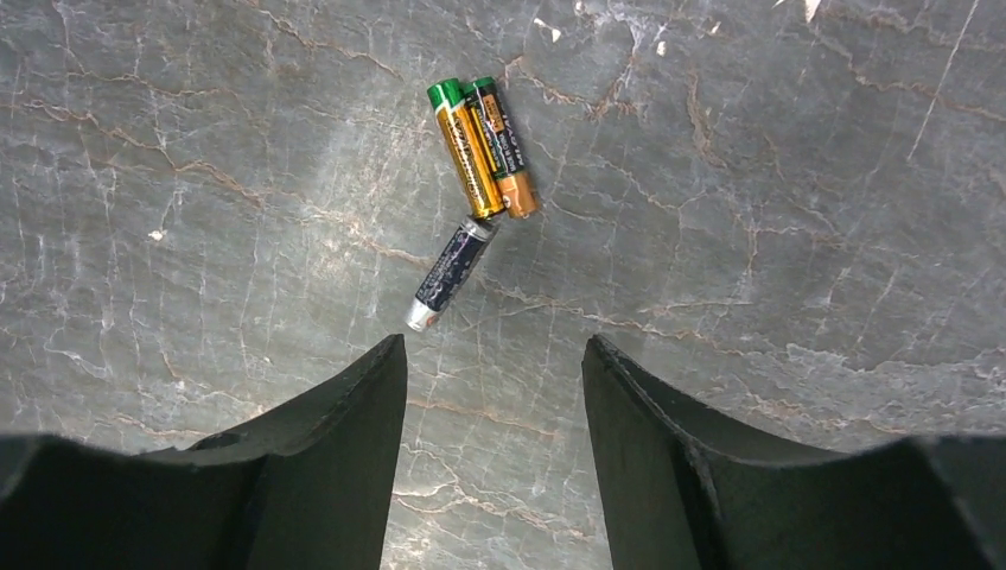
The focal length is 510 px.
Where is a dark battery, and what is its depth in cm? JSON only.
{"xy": [449, 276], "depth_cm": 16.6}
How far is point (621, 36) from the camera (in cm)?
15.0
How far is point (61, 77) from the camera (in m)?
0.168
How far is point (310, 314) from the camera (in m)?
0.183
